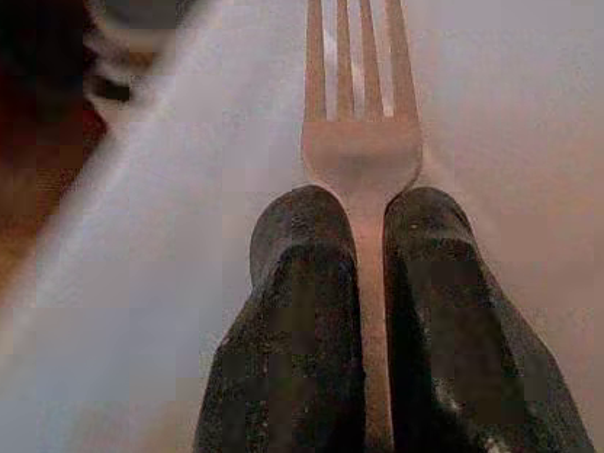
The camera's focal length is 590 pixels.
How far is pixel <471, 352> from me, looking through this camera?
Pixel <471, 352> has a depth from the camera of 6.2 centimeters.
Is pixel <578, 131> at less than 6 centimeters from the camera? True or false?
False.
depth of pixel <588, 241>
From the viewpoint of this photo, pixel <588, 241> is 12.1 centimeters away.
